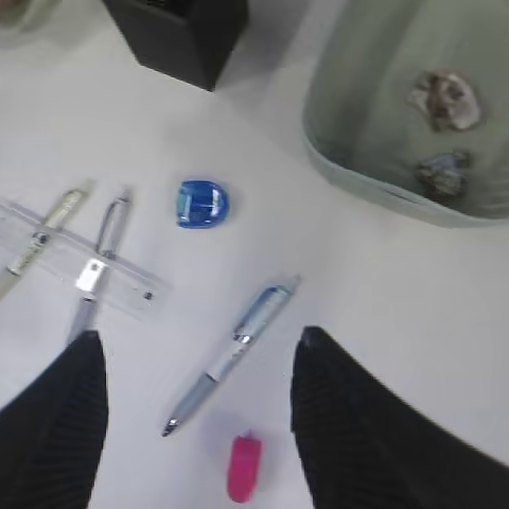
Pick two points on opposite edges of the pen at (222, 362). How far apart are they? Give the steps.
True size: about 14.1 cm
Edges: (165, 436), (284, 284)
Apparent size = sqrt((284 - 165)^2 + (436 - 284)^2) = 193 px
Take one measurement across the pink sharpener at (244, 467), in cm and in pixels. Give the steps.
True size: about 1.8 cm
Edges: (230, 465), (257, 469)
Apparent size = sqrt((257 - 230)^2 + (469 - 465)^2) = 27 px
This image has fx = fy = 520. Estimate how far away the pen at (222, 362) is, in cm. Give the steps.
Distance from the camera = focal length * true size / apparent size = 520 * 14.1 / 193 = 38.0 cm
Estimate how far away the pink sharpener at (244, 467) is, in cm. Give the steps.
Distance from the camera = focal length * true size / apparent size = 520 * 1.8 / 27 = 34.7 cm
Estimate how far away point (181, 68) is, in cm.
41.4
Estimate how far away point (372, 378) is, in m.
0.09
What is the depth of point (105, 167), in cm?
43.6
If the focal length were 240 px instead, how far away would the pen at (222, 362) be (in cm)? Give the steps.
Distance from the camera = focal length * true size / apparent size = 240 * 14.1 / 193 = 17.5 cm
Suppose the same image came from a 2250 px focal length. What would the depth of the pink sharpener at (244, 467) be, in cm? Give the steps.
Distance from the camera = focal length * true size / apparent size = 2250 * 1.8 / 27 = 150.0 cm
